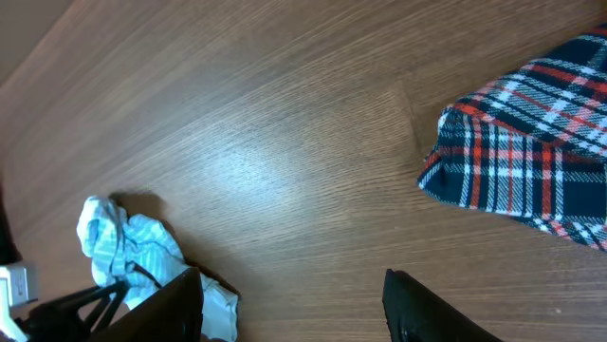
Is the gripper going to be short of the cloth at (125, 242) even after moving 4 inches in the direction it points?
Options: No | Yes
Yes
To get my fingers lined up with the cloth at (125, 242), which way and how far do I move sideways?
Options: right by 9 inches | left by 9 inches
left by 9 inches
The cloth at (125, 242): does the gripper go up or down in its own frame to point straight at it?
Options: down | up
down
